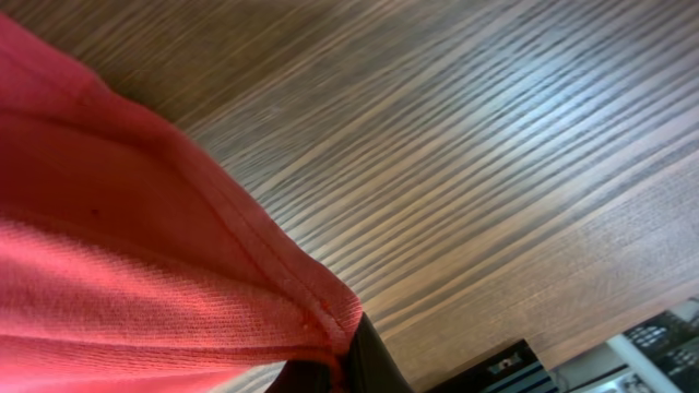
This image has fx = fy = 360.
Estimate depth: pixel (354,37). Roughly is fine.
~16 centimetres.
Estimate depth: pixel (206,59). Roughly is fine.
~15 centimetres.
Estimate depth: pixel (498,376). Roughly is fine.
~27 centimetres.
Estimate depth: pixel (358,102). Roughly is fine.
~17 centimetres.
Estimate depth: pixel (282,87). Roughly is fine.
~16 centimetres.
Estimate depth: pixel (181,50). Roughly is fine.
~15 centimetres.
